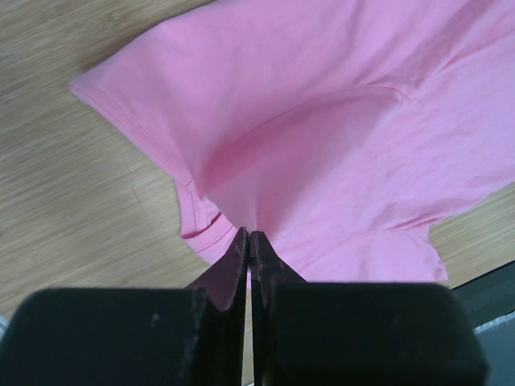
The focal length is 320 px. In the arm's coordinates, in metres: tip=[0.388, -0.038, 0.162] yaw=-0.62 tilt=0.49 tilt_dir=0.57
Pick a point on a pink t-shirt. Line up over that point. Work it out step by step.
Pink t-shirt: at (333, 126)
Where the gripper would land: (223, 155)
Gap right in the picture: about 0.089 m
Gap up in the picture: about 0.023 m
Picture right, in the arm's axes = (cos(yaw), sin(yaw)) = (cos(-0.62), sin(-0.62)) = (0.814, -0.581)
Picture up, in the arm's axes = (-sin(yaw), cos(yaw)) = (0.581, 0.814)
Move = gap right * picture right + gap up * picture up = 0.089 * (0.814, -0.581) + 0.023 * (0.581, 0.814) = (0.086, -0.033) m
Goal = tip + move = (0.388, -0.038) + (0.086, -0.033) = (0.474, -0.071) m
Distance to move = sqrt(0.086^2 + (-0.033)^2) = 0.092 m
Lined up to begin with (within 0.02 m)? 0.092 >= 0.02, so no
